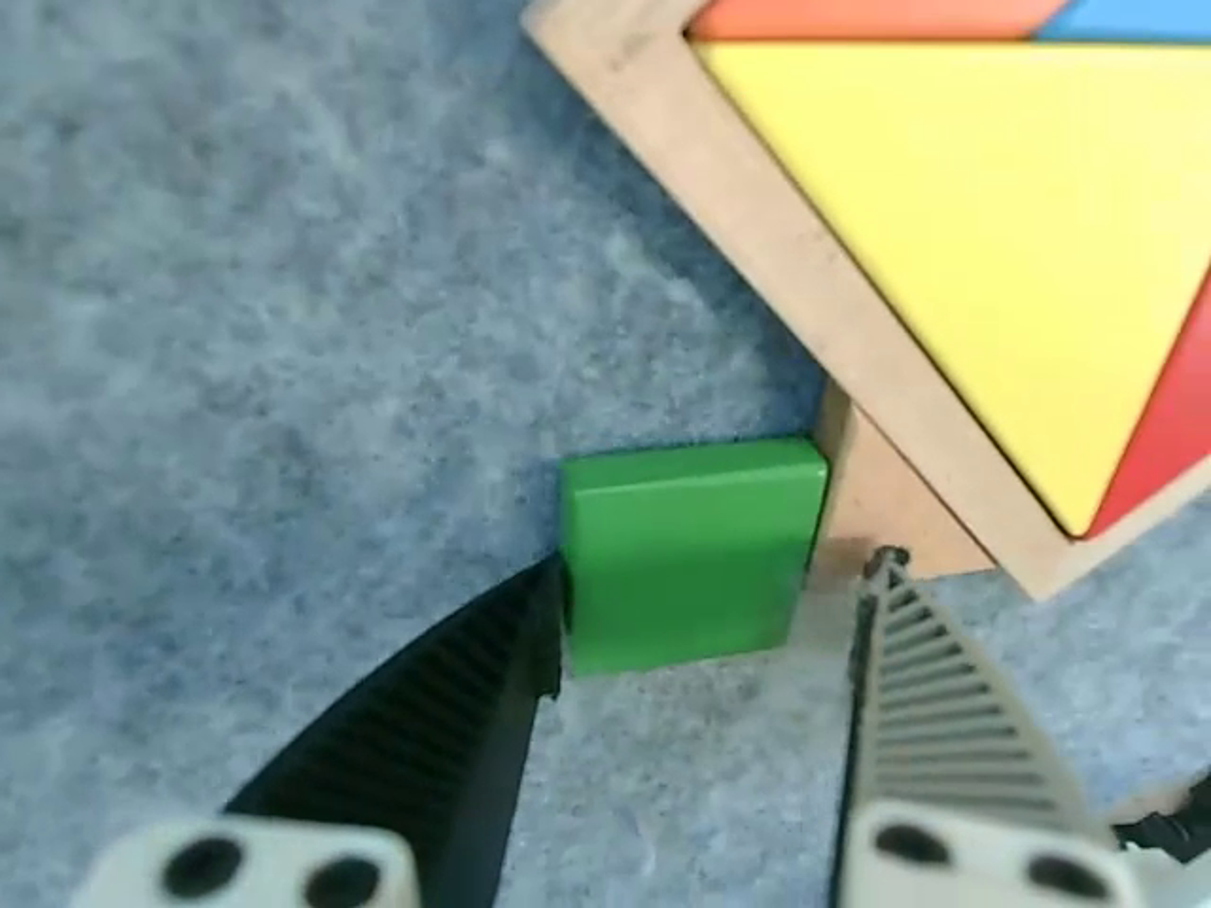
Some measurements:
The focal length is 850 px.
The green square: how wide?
Around 35 mm
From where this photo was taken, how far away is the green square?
Around 114 mm
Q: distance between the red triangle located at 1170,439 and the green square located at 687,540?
Around 68 mm
